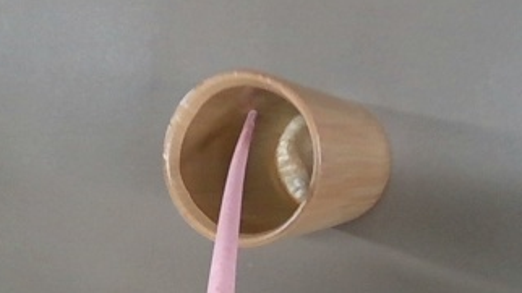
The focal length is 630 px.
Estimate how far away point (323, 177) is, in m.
0.276
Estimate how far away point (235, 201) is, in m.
0.219
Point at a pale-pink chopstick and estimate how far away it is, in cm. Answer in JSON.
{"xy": [227, 227], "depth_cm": 20.1}
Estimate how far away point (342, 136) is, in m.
0.306
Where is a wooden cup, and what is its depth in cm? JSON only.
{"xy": [321, 157], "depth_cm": 27.2}
